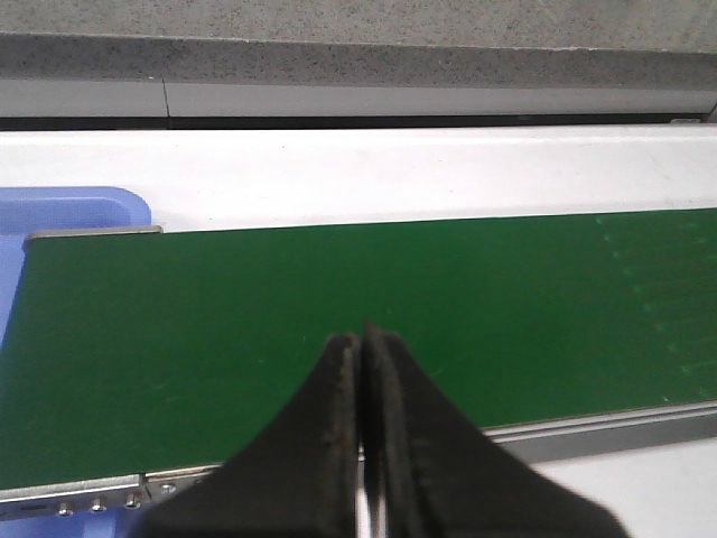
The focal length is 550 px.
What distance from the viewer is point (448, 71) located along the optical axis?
0.51m

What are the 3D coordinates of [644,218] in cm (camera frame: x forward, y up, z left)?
(39.9, 1.9, -20.5)

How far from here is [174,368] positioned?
0.29m

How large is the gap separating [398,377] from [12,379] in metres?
0.26

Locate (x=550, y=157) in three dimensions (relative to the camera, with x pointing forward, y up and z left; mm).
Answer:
(532, 83, -184)

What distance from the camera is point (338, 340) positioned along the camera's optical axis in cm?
11.4

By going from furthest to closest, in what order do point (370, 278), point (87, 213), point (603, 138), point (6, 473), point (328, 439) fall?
1. point (603, 138)
2. point (87, 213)
3. point (370, 278)
4. point (6, 473)
5. point (328, 439)

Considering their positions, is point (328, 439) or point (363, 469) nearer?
point (328, 439)

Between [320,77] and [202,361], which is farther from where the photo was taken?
[320,77]

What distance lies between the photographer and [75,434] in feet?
0.88

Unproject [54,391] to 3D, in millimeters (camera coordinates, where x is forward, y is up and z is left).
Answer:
(279, -74, 154)

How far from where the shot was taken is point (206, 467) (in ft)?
0.86

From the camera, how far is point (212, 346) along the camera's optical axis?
0.30 meters

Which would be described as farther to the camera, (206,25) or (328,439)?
(206,25)

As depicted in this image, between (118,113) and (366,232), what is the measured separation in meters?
0.28

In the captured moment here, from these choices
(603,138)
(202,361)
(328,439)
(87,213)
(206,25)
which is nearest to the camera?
(328,439)

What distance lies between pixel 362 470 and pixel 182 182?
396mm

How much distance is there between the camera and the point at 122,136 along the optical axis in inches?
19.62

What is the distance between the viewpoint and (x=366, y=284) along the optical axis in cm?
34.4

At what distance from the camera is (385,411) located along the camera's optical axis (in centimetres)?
8.9

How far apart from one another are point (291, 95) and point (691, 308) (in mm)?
360

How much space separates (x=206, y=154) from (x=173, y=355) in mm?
244

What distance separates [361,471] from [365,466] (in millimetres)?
11
